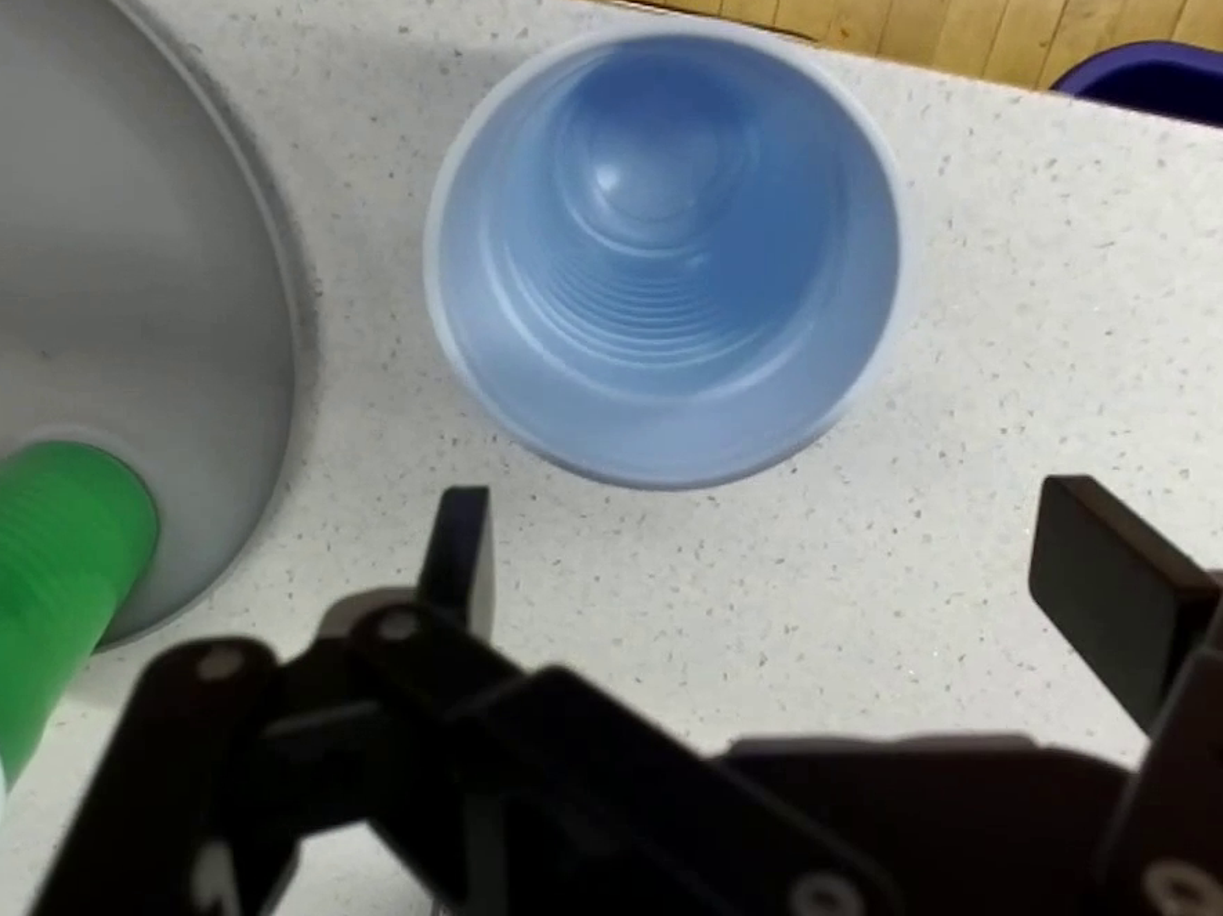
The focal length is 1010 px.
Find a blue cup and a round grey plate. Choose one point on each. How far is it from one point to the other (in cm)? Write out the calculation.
Blue cup: at (666, 223), depth ≈ 30.2 cm
Round grey plate: at (21, 282), depth ≈ 32.4 cm
Gap across the image ≈ 20.5 cm
Depth gap = 32.4 − 30.2 = 2.2 cm
Distance = √(gap across the image² + depth gap²) = √(20.5² + 2.2²) = 20.6 cm
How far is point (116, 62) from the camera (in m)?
0.295
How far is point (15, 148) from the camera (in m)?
0.308
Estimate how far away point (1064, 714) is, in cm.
36.2
